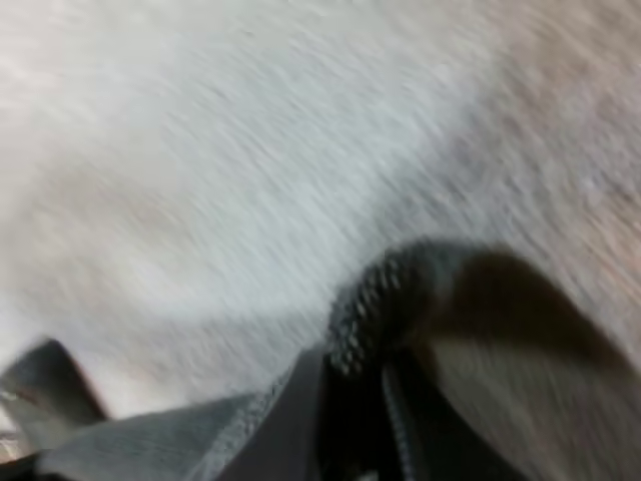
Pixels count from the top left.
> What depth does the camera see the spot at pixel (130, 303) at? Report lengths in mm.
343 mm
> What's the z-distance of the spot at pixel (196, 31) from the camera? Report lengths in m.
0.233 m
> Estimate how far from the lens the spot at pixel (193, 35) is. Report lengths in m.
0.235 m
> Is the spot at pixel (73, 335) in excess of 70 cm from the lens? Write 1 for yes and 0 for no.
0
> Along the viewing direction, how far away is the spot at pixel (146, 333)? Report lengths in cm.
34.5 cm
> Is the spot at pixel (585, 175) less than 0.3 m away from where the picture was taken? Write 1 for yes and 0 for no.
1
